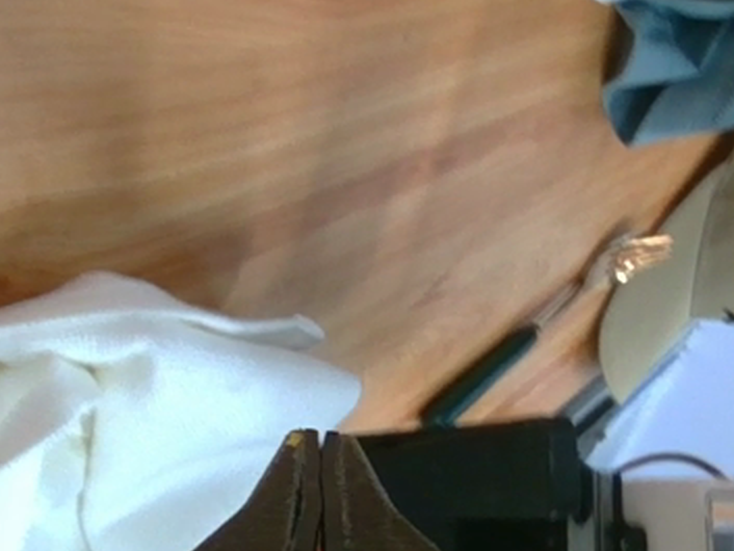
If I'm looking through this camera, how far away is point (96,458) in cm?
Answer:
17.1
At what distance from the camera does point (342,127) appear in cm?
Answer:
23.7
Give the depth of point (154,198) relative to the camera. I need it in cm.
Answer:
19.5
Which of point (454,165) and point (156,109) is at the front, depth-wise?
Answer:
point (156,109)
